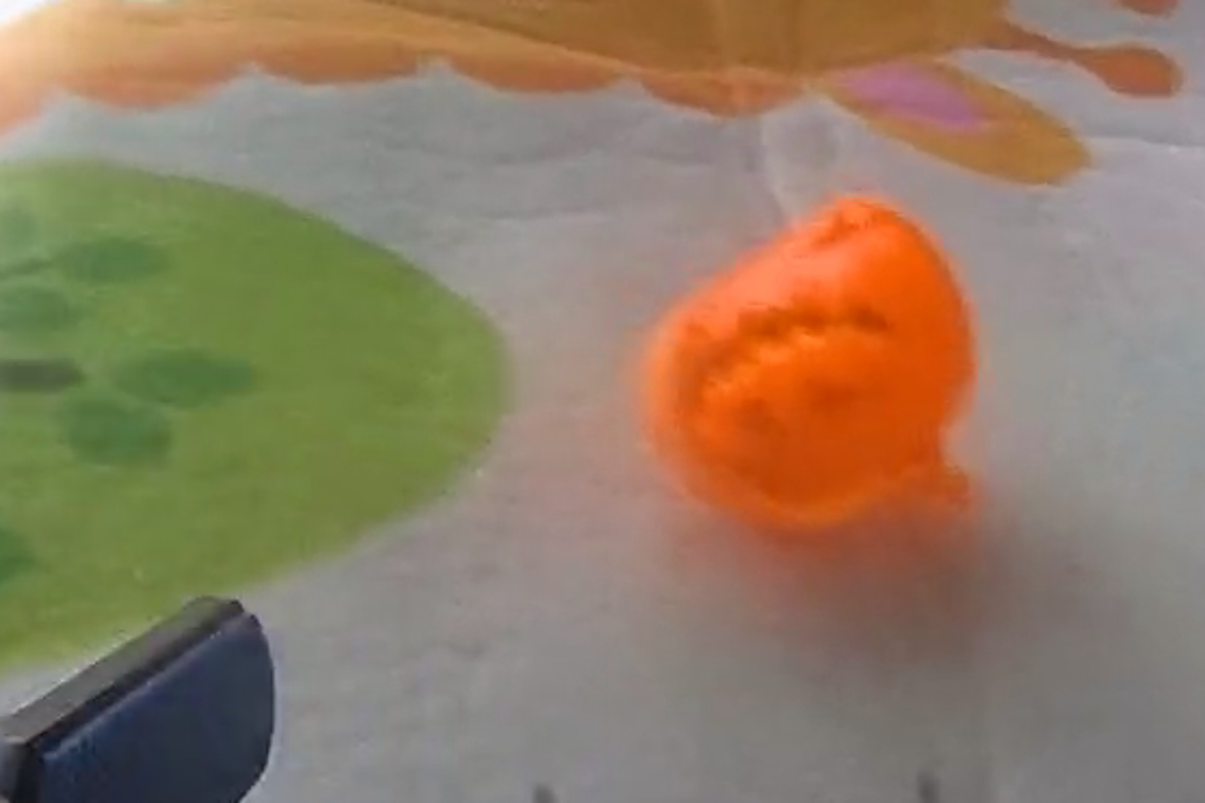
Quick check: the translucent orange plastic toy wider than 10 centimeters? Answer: No.
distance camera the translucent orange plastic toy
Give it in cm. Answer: 23.7 centimeters.
